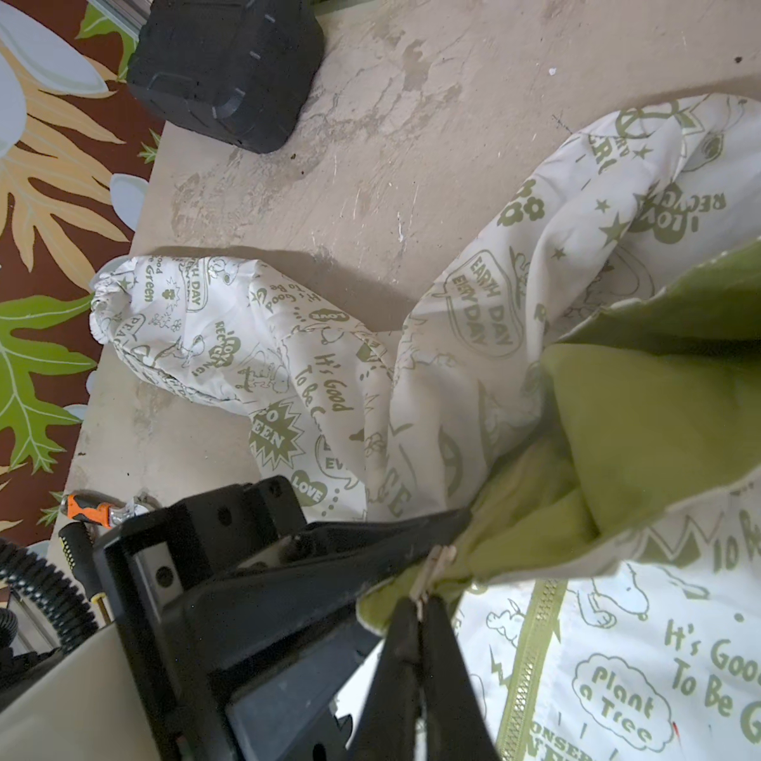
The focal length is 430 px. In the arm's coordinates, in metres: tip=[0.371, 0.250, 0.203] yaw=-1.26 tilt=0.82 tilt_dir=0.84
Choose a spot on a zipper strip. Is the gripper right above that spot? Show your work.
Zipper strip: at (539, 627)
Going straight down, the gripper lands at: (418, 622)
Error right in the image ≈ -0.018 m (measured in the arm's xy plane; from this camera angle, the point appears right of the landing spot)
Error up in the image ≈ -0.048 m
Image right, in the arm's axes = (cos(yaw), sin(yaw)) = (cos(-1.26), sin(-1.26)) = (0.306, -0.952)
Image up, in the arm's axes = (-sin(yaw), cos(yaw)) = (0.952, 0.306)
Move = error right × image right + error up × image up = -0.018 × (0.306, -0.952) + (-0.048) × (0.952, 0.306) = (-0.051, 0.002) m
Goal = tip + move = (0.371, 0.250) + (-0.051, 0.002) = (0.320, 0.252) m
Length of the move = √((-0.051)² + 0.002²) = 0.051 m
Lined up (within 0.02 m)? 0.051 ≥ 0.02, so no
